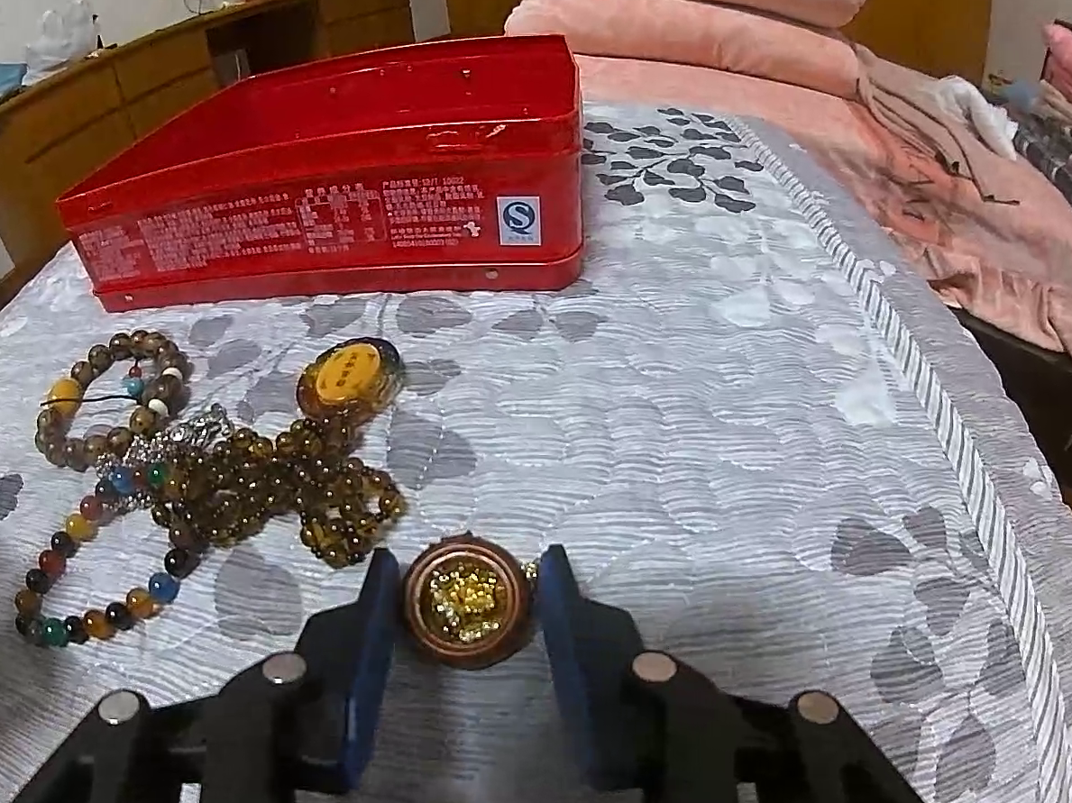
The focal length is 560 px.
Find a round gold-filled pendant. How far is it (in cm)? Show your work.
Position in the image: (469, 598)
Edge pixels: (467, 533), (467, 669)
Span in the image = 669 - 533 = 136 px
Real span ~ 3.0 cm
Depth = focal length * real span / span in the image = 560 * 3.0 / 136 = 12.4 cm
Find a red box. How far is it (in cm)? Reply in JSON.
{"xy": [409, 168], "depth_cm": 17.5}
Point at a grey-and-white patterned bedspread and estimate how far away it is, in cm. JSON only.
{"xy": [770, 452], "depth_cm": 14.1}
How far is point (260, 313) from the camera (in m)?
0.216
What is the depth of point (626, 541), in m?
0.129
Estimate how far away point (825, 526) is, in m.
0.122
